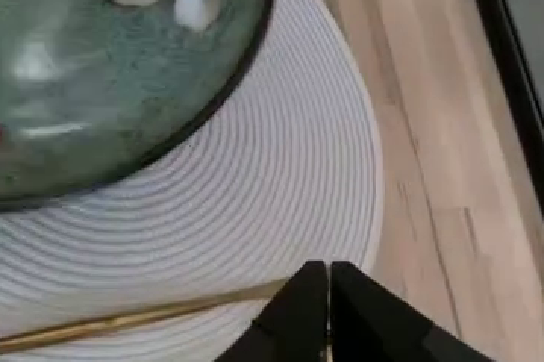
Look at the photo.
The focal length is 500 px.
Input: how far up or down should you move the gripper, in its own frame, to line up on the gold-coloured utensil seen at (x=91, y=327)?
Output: down: 7.8 cm
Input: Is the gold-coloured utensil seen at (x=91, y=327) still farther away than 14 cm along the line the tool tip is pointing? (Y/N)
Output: N
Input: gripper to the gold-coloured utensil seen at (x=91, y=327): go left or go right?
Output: left
